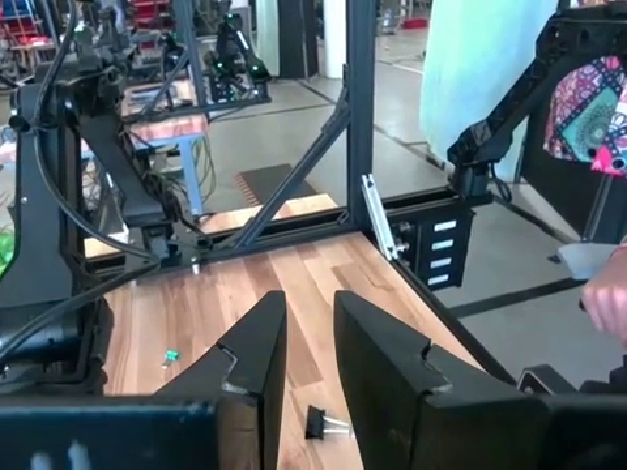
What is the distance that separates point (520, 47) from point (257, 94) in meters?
1.63

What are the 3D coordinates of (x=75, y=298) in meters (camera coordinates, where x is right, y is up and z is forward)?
(-0.173, -0.046, 0.292)

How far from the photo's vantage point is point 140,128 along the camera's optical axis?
5.258ft

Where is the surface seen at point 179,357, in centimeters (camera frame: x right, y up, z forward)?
(-17.7, -16.1, 54.4)

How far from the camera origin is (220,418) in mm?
34

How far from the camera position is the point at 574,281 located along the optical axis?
2.03 m

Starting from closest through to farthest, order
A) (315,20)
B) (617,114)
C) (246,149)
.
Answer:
1. (617,114)
2. (246,149)
3. (315,20)

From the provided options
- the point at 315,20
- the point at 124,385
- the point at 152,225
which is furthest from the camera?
the point at 315,20

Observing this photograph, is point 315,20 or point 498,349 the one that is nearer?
point 498,349

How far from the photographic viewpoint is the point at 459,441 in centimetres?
5.1

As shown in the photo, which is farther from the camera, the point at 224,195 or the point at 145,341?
the point at 224,195

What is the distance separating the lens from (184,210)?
750 millimetres

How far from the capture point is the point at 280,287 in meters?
0.67

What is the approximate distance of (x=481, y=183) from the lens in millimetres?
850

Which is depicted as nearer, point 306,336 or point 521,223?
point 306,336

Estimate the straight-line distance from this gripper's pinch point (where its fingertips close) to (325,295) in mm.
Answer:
542

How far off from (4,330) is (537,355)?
1.78 metres

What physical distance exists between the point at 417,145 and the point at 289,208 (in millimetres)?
2907

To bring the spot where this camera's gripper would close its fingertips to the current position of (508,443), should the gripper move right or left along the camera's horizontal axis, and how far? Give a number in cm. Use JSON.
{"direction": "right", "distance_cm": 1.8}

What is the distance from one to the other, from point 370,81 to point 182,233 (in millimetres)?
404

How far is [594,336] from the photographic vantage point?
1725 millimetres

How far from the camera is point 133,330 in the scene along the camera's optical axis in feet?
1.94

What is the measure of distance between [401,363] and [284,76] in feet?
19.71

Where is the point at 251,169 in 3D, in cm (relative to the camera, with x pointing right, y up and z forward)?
(-49.2, 51.7, 329.8)

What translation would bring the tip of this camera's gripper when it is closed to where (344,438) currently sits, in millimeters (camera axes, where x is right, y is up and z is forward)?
(30, -191, 330)

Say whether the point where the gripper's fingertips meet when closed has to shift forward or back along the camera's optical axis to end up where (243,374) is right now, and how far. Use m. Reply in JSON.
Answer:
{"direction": "back", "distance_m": 0.047}

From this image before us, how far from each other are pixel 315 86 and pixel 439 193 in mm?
5080
